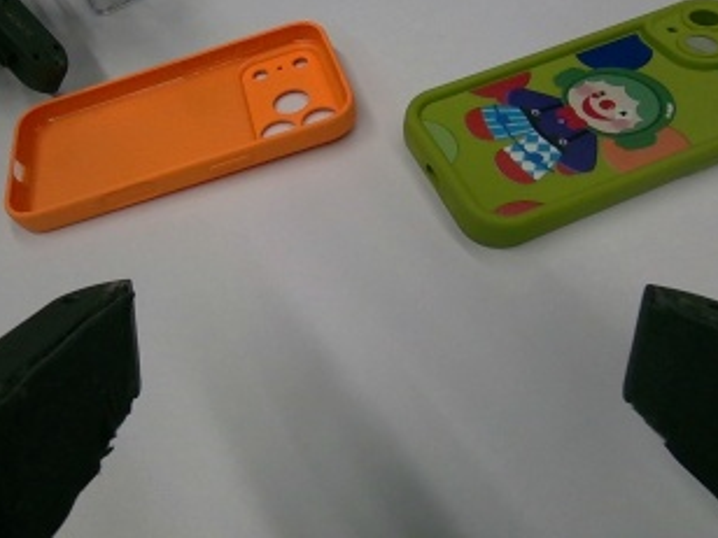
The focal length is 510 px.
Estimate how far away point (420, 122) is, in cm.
19.9
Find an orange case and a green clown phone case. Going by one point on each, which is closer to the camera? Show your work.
Orange case: at (236, 105), depth ≈ 23.6 cm
Green clown phone case: at (551, 136), depth ≈ 18.8 cm
Compare the depths: 18.8 < 23.6
Answer: green clown phone case
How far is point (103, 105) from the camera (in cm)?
25.1
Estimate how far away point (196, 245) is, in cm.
19.9
